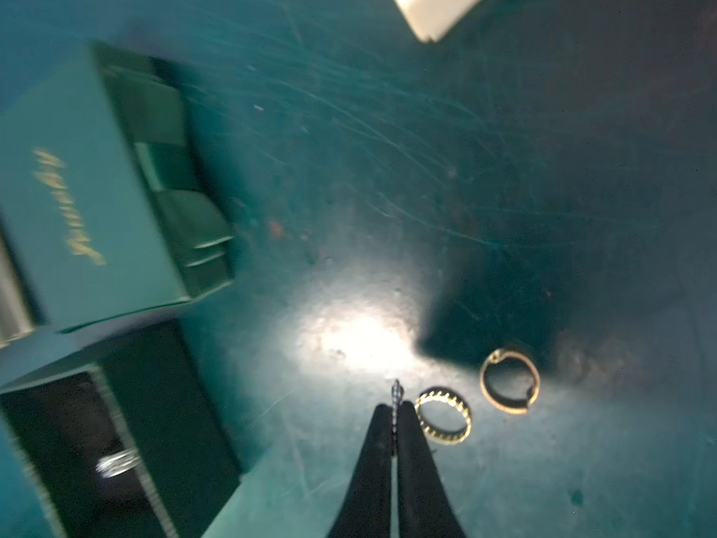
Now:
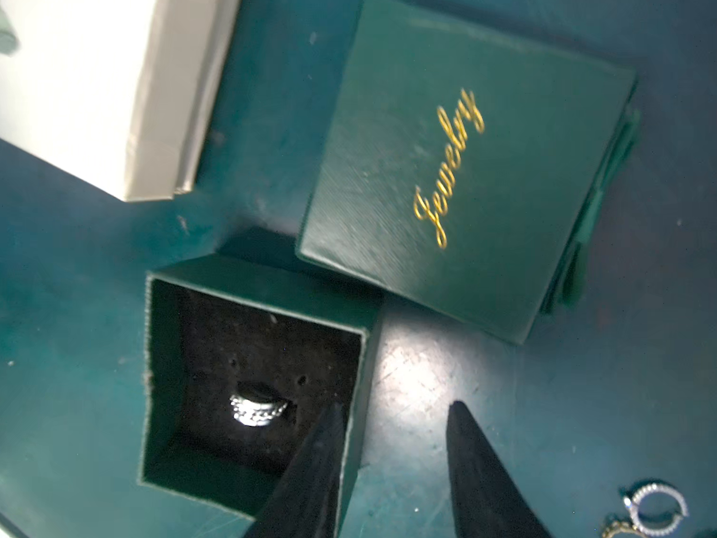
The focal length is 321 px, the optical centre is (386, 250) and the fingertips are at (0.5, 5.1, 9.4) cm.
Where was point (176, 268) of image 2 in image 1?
[14, 381]
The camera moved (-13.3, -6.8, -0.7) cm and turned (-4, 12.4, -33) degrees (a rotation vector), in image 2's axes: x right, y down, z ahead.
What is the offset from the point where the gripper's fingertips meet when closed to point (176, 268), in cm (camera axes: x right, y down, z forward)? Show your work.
In image 1: (14, 381)
Lens distortion: small
Corrected for the turn = (14, 381) rotated by (4, -12.4, 33) degrees = (-218, 71)
Shift in x = -218 − 176 = -394 px
Pixels from centre = -218 − 386 = -604 px
Depth = (focal length × move right − pixels from centre × move ahead) / shift = (321 × (-13.3) − (-604) × (-0.7)) / (-394) = (-4269.3 − 422.8) / (-394) = -4692.1 / (-394) = 11.9 cm
Right of the camera = (x − centre x) × depth / focal length = (176 − 386) × 11.9 / 321 = -7.8 cm
Down from the camera = (y − centre y) × depth / focal length = (268 − 250) × 11.9 / 321 = 0.7 cm
Offset = (right, down, depth) − fingertips = (-7.8, 0.7, 11.9) − (0.5, 5.1, 9.4) = (-8.3, -4.4, 2.5) cm
Is that point where the fingertips would close? no
